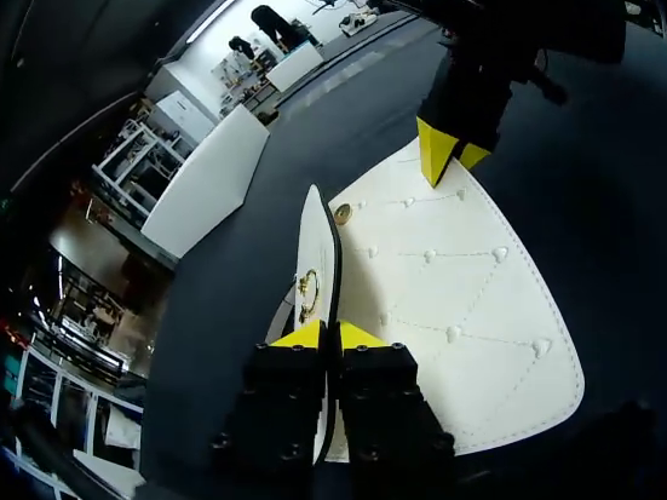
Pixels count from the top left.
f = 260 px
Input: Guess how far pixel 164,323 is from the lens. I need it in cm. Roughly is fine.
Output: Around 48 centimetres.
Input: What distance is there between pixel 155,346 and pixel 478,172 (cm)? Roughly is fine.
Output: Around 66 centimetres.
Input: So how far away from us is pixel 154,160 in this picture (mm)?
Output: Around 3122 millimetres.
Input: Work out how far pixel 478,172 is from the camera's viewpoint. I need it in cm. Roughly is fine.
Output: Around 20 centimetres.
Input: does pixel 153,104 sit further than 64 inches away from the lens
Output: Yep.
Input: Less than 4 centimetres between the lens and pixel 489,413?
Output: Nope.
